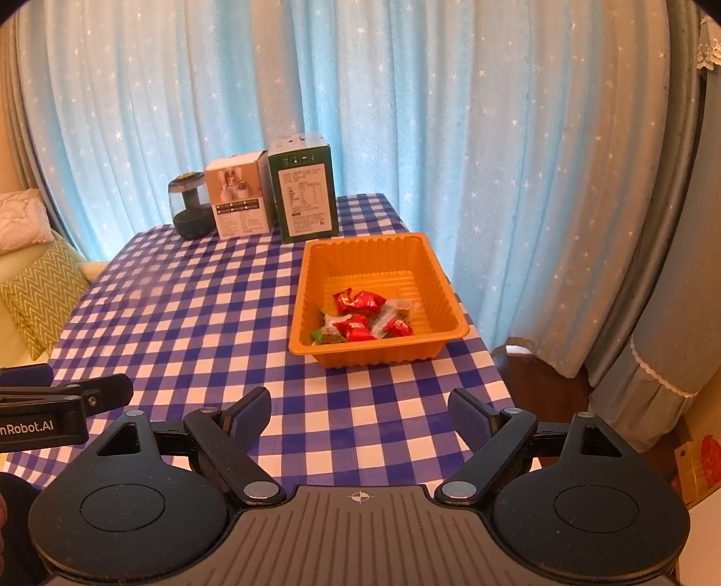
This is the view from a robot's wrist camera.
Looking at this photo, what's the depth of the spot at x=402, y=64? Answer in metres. 0.750 metres.
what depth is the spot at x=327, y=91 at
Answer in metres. It's about 0.822 metres away.
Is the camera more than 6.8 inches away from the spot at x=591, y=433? no
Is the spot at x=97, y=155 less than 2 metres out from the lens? yes
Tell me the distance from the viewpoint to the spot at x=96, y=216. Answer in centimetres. Close to 114.0 centimetres.
